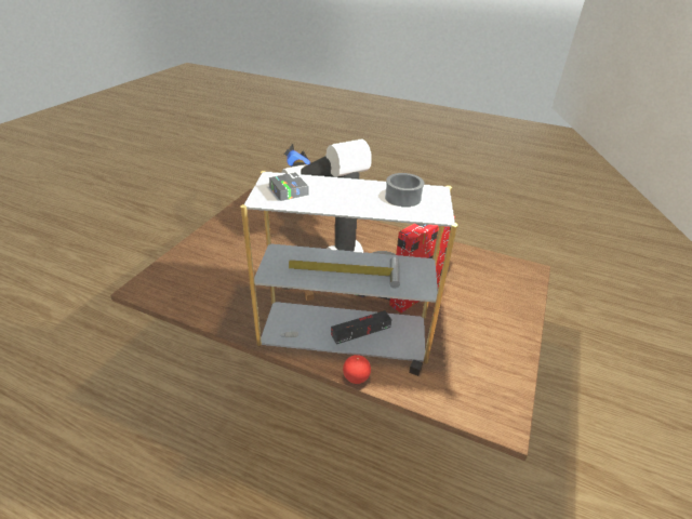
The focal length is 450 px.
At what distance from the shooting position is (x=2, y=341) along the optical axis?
2.30 m

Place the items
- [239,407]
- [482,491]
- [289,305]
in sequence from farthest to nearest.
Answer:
[239,407], [482,491], [289,305]

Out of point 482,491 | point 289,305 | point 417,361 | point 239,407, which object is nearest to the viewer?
point 417,361

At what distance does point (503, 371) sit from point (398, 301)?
15.27 inches

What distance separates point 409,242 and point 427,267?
95 millimetres

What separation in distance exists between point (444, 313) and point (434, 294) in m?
0.33

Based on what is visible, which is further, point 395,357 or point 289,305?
point 289,305

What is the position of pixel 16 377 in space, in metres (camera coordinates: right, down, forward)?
(-1.539, 0.553, 2.124)

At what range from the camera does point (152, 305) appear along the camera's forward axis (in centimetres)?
152.0

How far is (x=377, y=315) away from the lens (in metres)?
1.46

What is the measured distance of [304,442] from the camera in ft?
6.29

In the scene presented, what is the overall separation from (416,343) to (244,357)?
3.755 ft

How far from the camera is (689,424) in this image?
2056 millimetres

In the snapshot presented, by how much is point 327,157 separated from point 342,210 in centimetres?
36.8

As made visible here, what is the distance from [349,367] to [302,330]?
24.9 centimetres

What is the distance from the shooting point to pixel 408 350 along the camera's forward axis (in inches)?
54.78

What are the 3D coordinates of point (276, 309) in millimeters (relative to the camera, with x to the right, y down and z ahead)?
(-232, 168, 1515)

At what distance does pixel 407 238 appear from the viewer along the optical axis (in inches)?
53.74

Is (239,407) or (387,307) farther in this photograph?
(239,407)

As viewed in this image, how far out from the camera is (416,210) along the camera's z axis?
112.0 centimetres

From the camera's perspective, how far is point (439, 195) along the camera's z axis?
1187mm

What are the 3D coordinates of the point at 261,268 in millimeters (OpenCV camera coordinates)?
(-243, 26, 1300)
